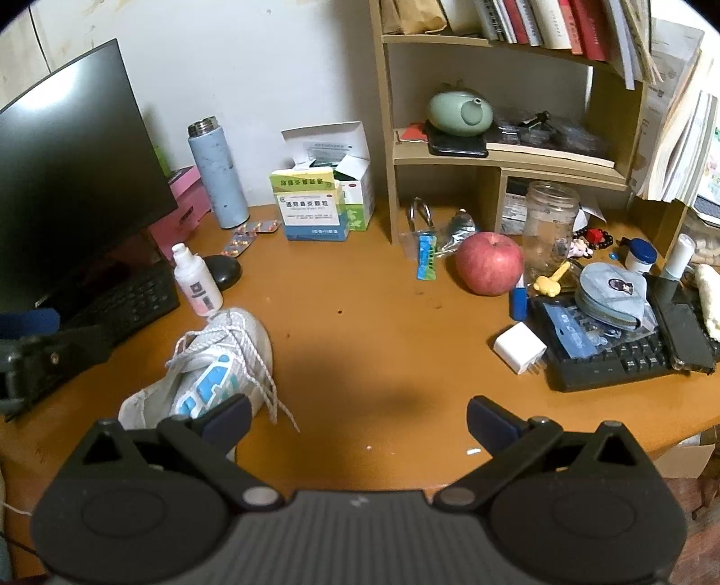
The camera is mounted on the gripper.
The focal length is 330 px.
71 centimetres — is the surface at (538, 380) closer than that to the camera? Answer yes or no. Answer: Yes
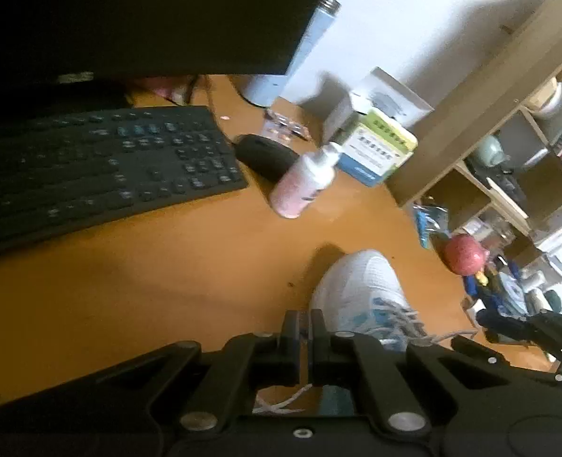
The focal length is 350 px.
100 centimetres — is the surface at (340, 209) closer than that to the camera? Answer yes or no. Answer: Yes
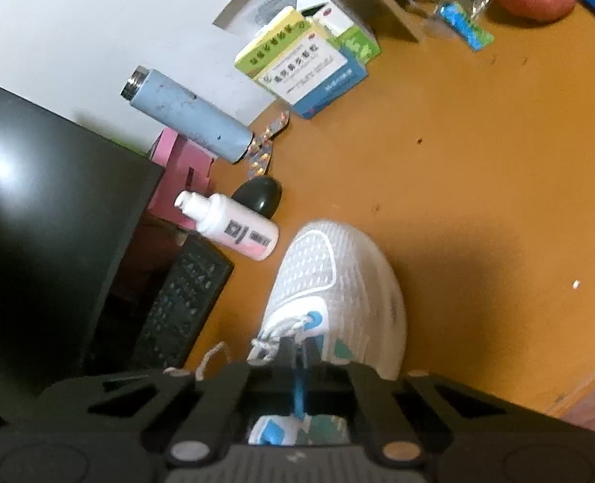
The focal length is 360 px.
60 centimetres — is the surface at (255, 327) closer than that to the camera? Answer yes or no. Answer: Yes
